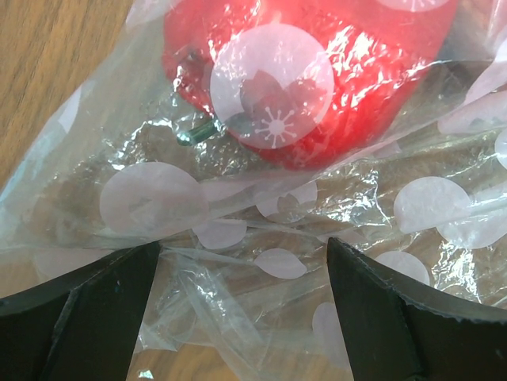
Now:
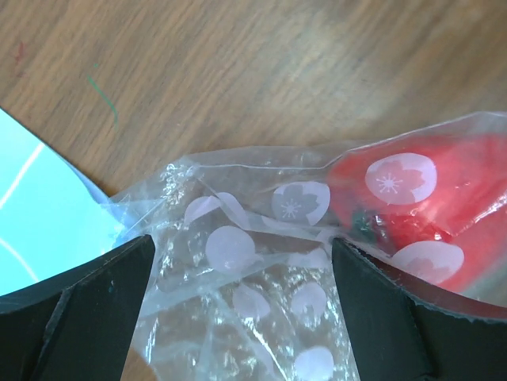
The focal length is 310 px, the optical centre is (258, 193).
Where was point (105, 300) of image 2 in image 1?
on the gripper
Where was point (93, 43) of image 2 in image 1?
out of view
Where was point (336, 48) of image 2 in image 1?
out of view
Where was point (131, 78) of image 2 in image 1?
out of view
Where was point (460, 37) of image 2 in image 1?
out of view
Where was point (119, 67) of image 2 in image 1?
out of view
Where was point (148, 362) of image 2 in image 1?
out of view
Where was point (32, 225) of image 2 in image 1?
out of view
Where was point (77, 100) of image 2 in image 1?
out of view
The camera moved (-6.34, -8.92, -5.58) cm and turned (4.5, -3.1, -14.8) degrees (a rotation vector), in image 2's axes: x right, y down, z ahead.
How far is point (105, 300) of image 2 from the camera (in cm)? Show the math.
In image 1: it moves with the camera, so can't triangulate
Depth ≈ 10.1 cm
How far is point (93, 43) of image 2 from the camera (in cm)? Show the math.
In image 1: out of view, so can't triangulate
Depth ≈ 17.7 cm
